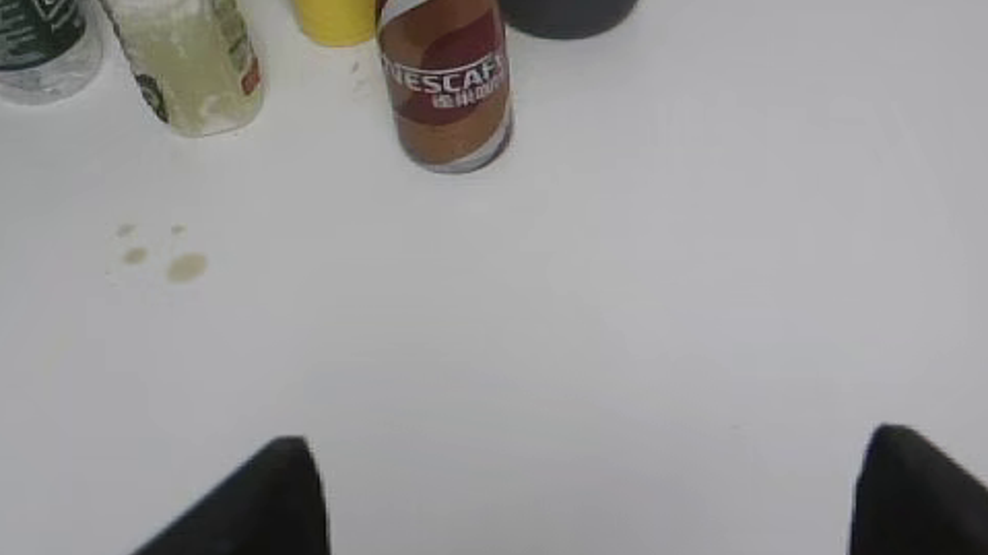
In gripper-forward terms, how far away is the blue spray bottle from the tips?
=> no blue spray bottle visible
How far forward along the gripper's pointing direction does the coffee bottle sit relative to the gripper's fingertips?
=> around 12.9 in
